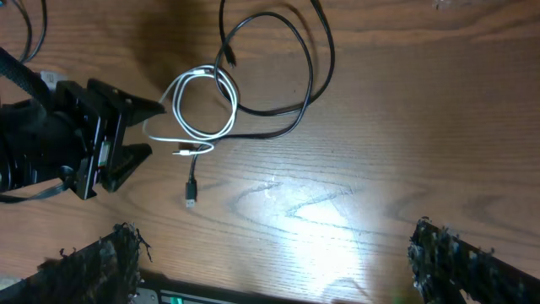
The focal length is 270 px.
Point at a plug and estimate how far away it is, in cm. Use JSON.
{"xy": [191, 184], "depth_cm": 43.6}
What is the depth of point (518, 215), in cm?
32.9
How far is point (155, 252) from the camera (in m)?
0.498
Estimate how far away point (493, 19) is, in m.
0.292
